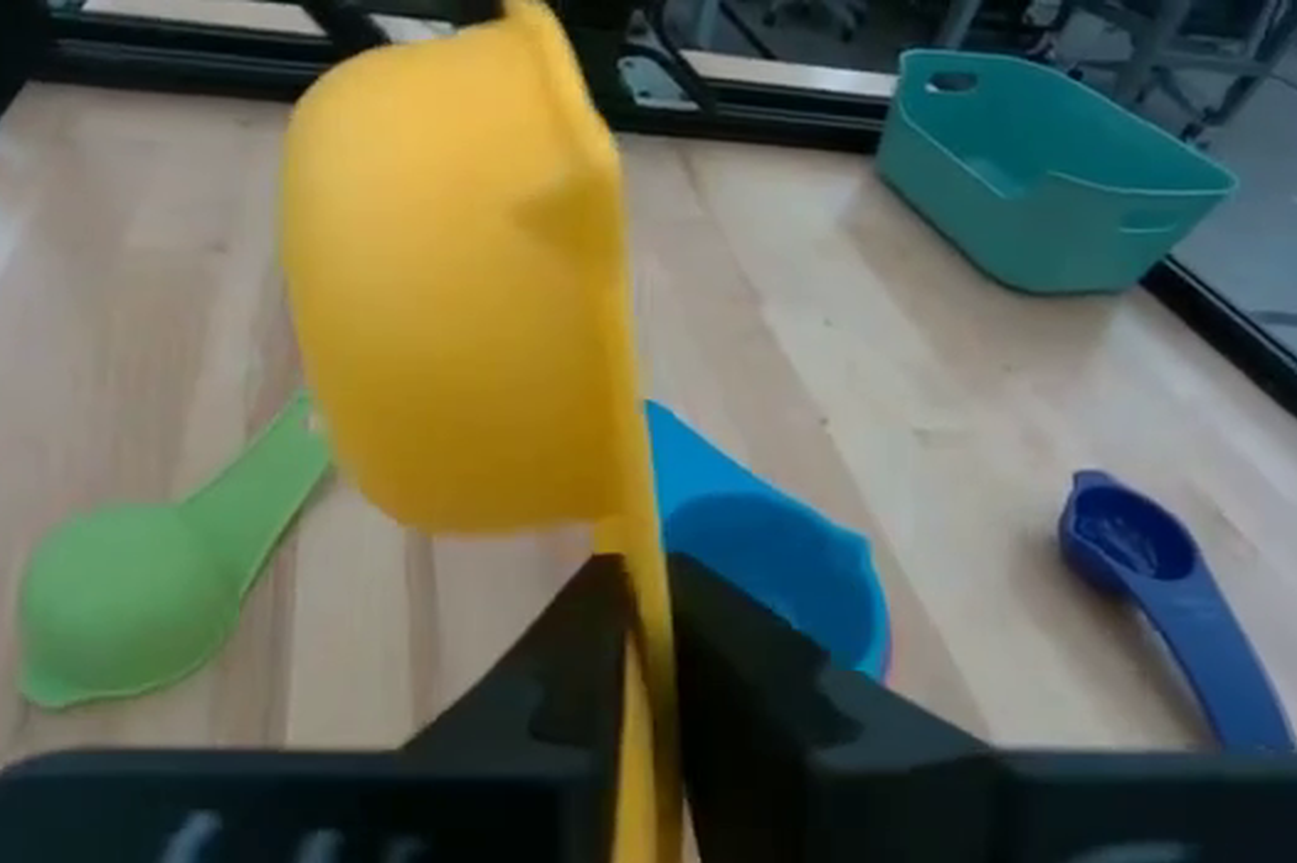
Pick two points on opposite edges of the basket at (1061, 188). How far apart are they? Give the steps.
Physical span ≈ 20.0 cm
Edges: (895, 98), (1164, 254)
Span in pixels = √((1164 − 895)² + (254 − 98)²) = 311 px
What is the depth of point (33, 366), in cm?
31.7
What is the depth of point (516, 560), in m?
0.287
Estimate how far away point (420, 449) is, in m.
0.093
